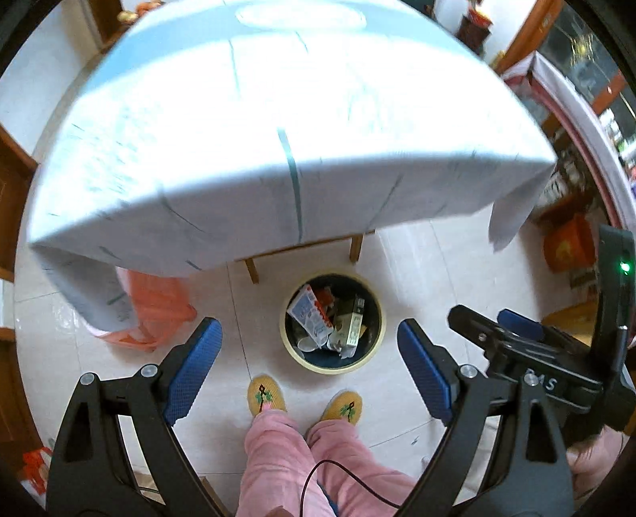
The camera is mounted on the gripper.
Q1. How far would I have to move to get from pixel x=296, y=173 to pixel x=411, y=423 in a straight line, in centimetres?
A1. 92.5 cm

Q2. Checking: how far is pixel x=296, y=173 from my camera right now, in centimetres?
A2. 15.2 cm

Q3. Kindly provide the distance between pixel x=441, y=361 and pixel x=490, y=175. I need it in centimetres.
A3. 22.7 cm

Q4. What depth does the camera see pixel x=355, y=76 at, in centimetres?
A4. 18.7 cm

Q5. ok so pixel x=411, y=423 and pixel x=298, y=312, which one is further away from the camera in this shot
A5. pixel x=411, y=423

